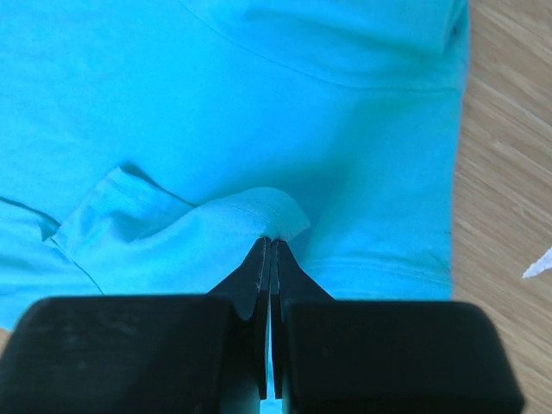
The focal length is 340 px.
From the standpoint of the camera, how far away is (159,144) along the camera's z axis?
0.213m

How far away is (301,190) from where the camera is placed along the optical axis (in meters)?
0.201

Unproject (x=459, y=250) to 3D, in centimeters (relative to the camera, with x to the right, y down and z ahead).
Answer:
(10.6, 2.6, 19.6)

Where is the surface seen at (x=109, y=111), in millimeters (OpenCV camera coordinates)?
(-107, -61, 214)

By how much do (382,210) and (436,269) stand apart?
0.048 meters

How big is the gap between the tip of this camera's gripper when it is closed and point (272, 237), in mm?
18

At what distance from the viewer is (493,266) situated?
19.5 cm

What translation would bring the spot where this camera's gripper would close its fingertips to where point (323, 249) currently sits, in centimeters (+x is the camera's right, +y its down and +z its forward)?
(3.1, 0.9, 5.9)

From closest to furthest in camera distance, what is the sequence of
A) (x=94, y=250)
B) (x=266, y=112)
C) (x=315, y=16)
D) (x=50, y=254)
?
(x=315, y=16)
(x=266, y=112)
(x=94, y=250)
(x=50, y=254)

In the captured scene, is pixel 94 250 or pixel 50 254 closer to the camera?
pixel 94 250

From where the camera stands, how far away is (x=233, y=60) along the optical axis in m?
0.190

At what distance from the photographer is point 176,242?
203 mm

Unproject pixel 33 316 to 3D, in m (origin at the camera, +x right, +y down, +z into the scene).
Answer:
(-0.025, 0.011, 0.034)

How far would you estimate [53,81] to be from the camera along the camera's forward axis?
21.6 cm

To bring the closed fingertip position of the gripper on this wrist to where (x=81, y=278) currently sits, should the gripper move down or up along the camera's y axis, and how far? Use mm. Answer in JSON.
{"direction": "down", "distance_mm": 34}

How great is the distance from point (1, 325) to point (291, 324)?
34.6 cm

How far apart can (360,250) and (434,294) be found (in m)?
0.050

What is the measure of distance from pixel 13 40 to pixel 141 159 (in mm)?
110

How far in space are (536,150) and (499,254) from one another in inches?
2.37

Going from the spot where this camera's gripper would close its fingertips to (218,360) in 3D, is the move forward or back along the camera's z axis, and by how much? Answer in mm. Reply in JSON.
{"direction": "back", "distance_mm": 113}

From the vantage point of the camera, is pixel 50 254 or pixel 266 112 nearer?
pixel 266 112

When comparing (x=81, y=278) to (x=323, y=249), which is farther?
(x=81, y=278)

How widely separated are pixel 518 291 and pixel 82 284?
290 mm

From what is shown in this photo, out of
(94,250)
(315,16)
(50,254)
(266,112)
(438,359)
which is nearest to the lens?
(438,359)

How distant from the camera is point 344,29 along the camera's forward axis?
0.553 ft

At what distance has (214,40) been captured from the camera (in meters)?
0.189

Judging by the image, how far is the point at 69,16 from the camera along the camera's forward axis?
0.664ft
